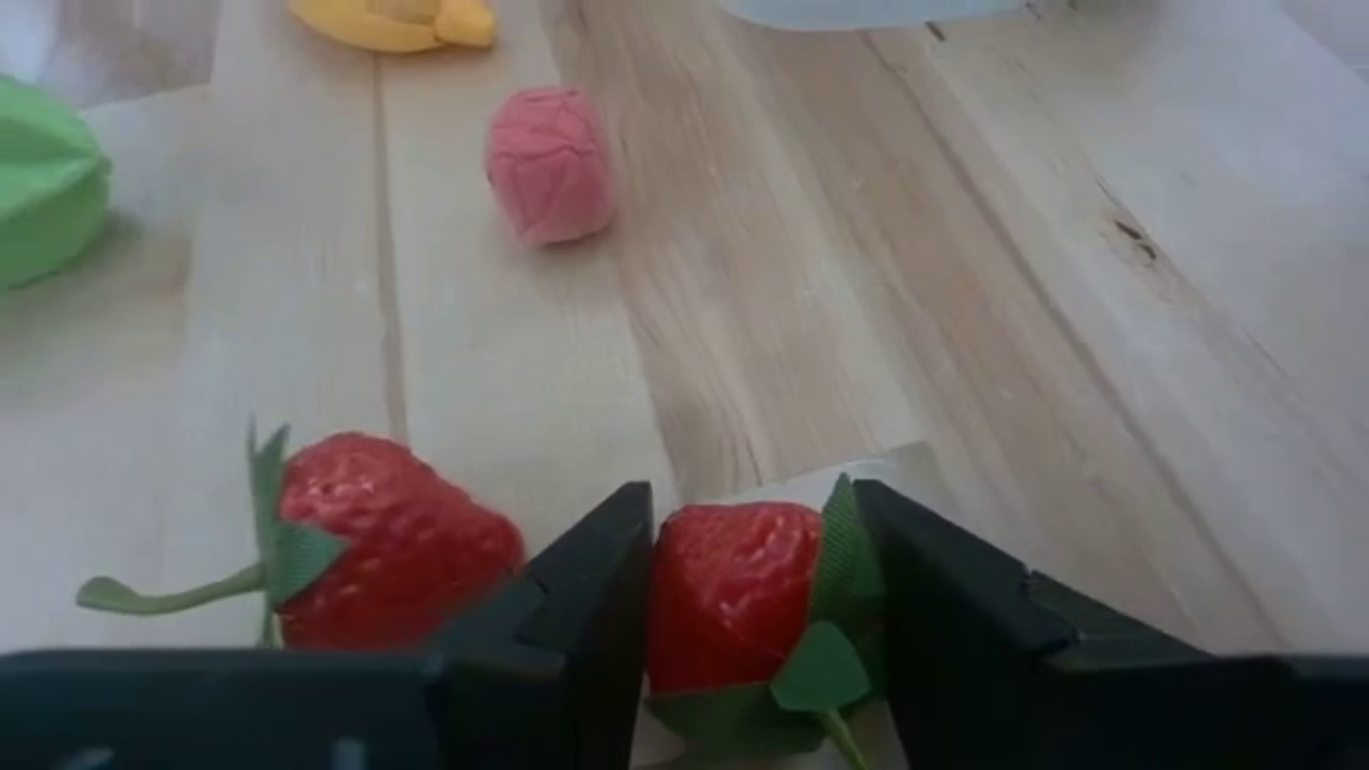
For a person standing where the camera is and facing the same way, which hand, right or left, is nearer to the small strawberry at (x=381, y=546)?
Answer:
Left
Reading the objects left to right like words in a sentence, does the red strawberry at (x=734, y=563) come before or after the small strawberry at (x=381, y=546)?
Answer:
After
